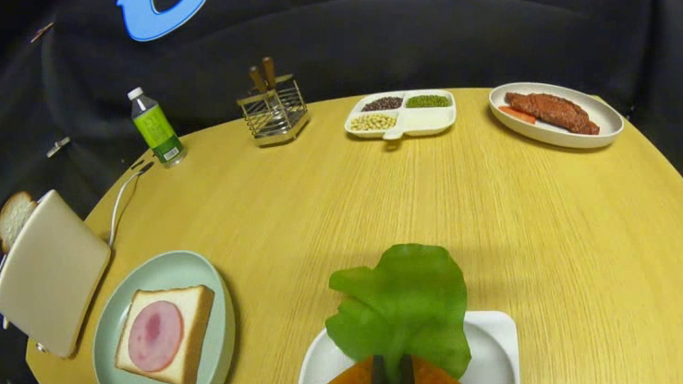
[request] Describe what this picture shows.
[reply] A gripper holds a green lettuce leaf above a white dish on a wooden table set with a slice of bread and ham on a plate, a toaster, a bottle, a wire rack, a divided tray of beans and a plate of meat.
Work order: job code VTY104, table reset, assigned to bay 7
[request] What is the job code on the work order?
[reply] VTY104
[request] Give the range difference of the round pink ham slice near <155, 336> relative to the leafy greens near <401, 306>. Tell me briefly.
[reply] About 5.3 cm.
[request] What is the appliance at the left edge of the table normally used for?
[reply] It is normally used for toasting slices of bread.
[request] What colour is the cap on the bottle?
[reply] White
[request] From the camera's point of view, which is nearer: the white square tray near <494, 357> or the wooden table near <536, 219>? Tell me briefly.
[reply] Pretty sure it's the white square tray.
[request] How far back from the lens is point <146, 210>? Tell me briefly.
[reply] Point <146, 210> sits about 47.9 cm away.
